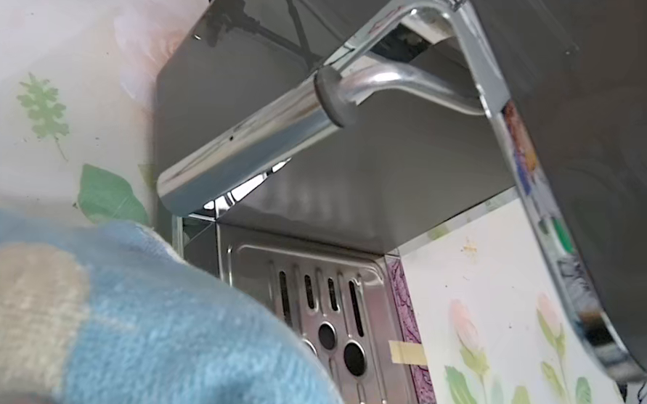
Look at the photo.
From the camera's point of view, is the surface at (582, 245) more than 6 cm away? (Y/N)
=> Y.
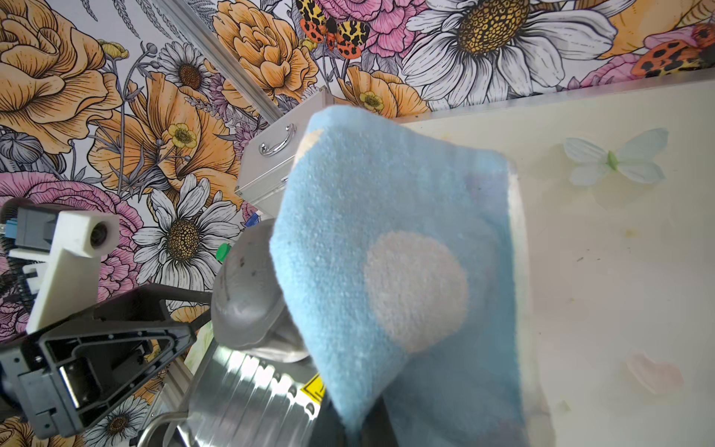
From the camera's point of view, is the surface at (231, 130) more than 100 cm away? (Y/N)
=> N.
